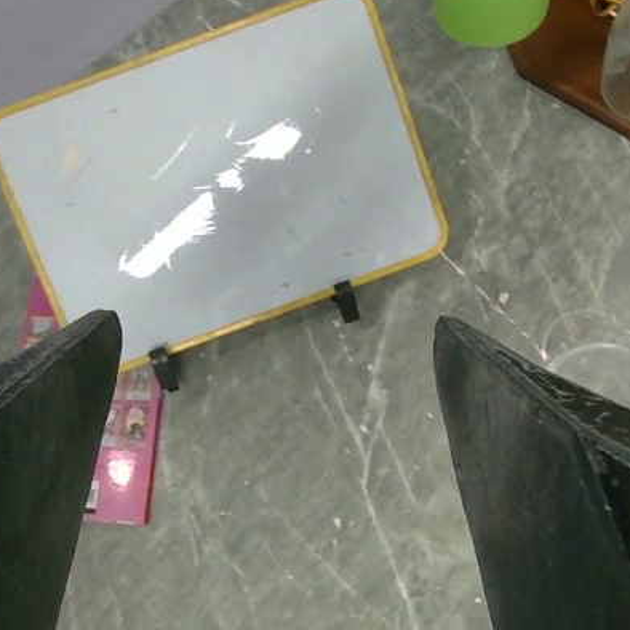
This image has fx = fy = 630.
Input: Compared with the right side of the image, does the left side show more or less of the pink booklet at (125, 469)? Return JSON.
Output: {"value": "more"}
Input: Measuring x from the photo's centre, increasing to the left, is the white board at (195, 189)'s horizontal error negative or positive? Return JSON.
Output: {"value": "positive"}
